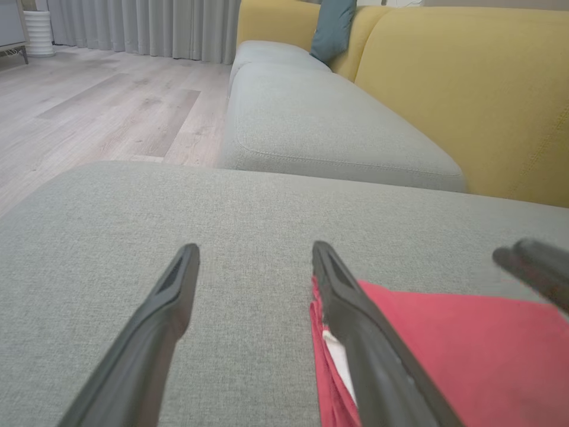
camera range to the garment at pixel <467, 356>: 19cm
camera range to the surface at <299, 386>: 18cm
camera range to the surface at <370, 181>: 64cm
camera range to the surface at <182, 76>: 251cm
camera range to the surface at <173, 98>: 196cm
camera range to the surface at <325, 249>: 10cm
